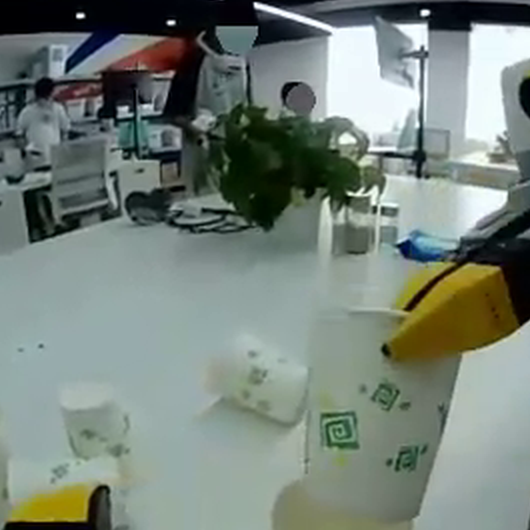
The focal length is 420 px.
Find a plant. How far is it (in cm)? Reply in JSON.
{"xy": [269, 161], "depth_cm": 77.1}
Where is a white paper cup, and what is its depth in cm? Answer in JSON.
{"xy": [377, 415], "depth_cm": 15.5}
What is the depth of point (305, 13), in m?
5.255
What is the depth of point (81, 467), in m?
0.244
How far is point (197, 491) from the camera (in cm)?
30.6
